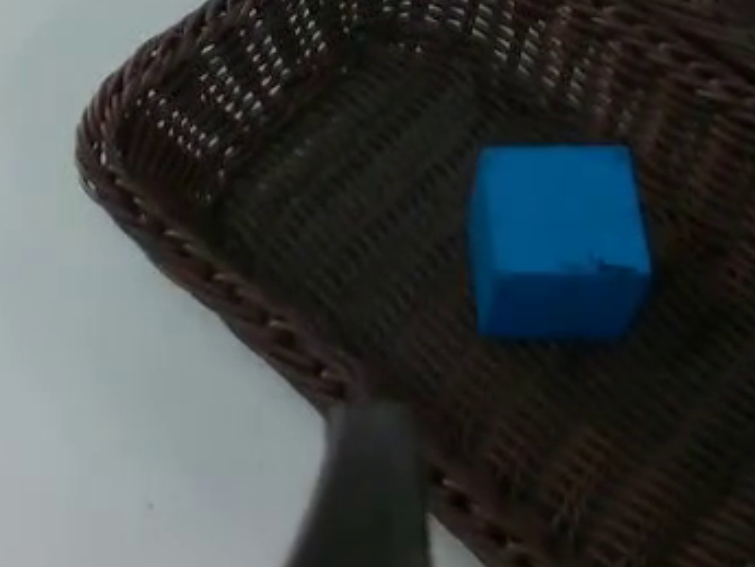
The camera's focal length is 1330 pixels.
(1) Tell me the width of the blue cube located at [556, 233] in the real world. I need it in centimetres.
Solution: 6.0 centimetres
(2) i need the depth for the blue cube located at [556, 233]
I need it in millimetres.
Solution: 436 millimetres
